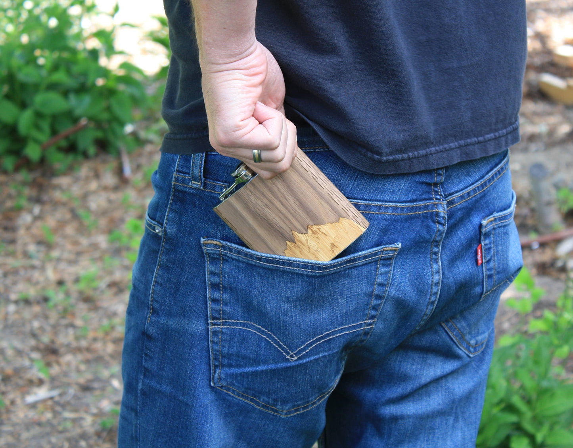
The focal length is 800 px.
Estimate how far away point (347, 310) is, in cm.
64.2
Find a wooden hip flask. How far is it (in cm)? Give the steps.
Pixel: (291, 212)
Edges: (221, 197), (366, 227)
Size in pixels = sqrt((366 - 221)^2 + (227 - 197)^2) = 148 px
Real size ≈ 11.9 cm
Depth = focal length * real size / size in pixels = 800 * 11.9 / 148 = 64.3 cm
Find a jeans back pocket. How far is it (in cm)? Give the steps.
Pixel: (289, 320)
Edges: (211, 358), (399, 248)
Size in pixels = sqrt((399 - 211)^2 + (358 - 248)^2) = 218 px
Real size ≈ 17.5 cm
Depth = focal length * real size / size in pixels = 800 * 17.5 / 218 = 64.2 cm
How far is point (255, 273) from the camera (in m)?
0.633
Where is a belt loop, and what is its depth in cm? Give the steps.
Pixel: (197, 169)
Edges: (196, 187), (198, 152)
Size in pixels = sqrt((198 - 196)^2 + (187 - 152)^2) = 35 px
Real size ≈ 2.8 cm
Depth = focal length * real size / size in pixels = 800 * 2.8 / 35 = 64.0 cm
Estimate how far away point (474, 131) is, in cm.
65.9
